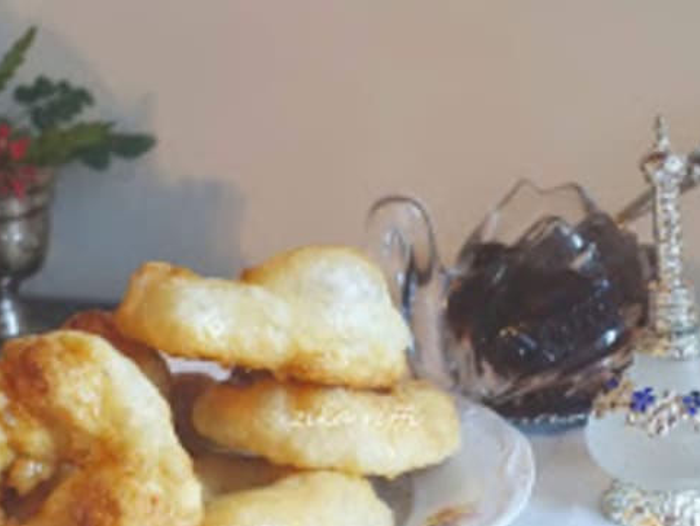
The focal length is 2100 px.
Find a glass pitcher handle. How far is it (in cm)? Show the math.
Position in the image: (411, 271)
Endpoints: (392, 195), (434, 375)
Apparent span = sqrt((434 - 392)^2 + (375 - 195)^2) = 185 px
True span ≈ 7.6 cm
Distance = focal length * true span / apparent span = 2100 * 7.6 / 185 = 86.3 cm
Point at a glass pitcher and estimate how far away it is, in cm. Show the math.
Position in the image: (518, 300)
Endpoints: (379, 254), (632, 335)
Apparent span = sqrt((632 - 379)^2 + (335 - 254)^2) = 266 px
True span ≈ 10.5 cm
Distance = focal length * true span / apparent span = 2100 * 10.5 / 266 = 82.9 cm
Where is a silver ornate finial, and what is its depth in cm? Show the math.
Position in the image: (670, 271)
Endpoints: (661, 117), (678, 356)
Apparent span = sqrt((678 - 661)^2 + (356 - 117)^2) = 240 px
True span ≈ 8.4 cm
Distance = focal length * true span / apparent span = 2100 * 8.4 / 240 = 73.5 cm
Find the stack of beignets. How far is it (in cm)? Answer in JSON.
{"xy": [125, 466], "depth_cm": 68.0}
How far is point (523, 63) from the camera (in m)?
0.93
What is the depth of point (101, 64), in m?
1.09
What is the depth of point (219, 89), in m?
1.04
